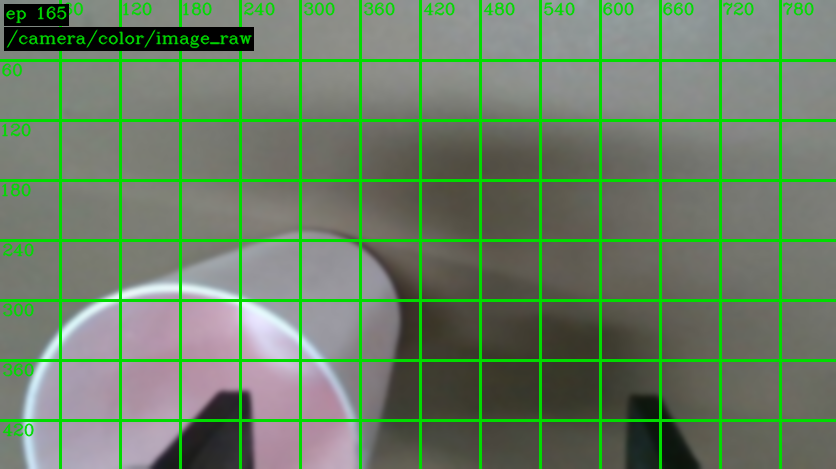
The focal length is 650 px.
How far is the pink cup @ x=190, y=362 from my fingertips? About 8.3 centimetres
